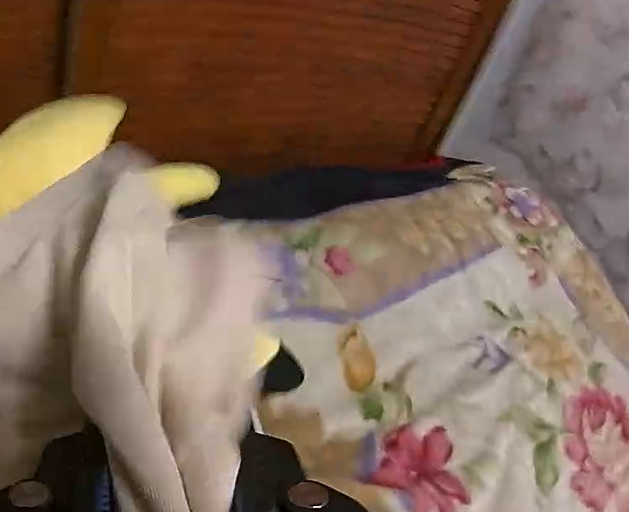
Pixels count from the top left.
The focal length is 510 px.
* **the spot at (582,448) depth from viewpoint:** 31.8 inches
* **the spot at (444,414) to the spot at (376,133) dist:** 18.9 inches
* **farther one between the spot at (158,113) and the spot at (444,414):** The spot at (444,414)
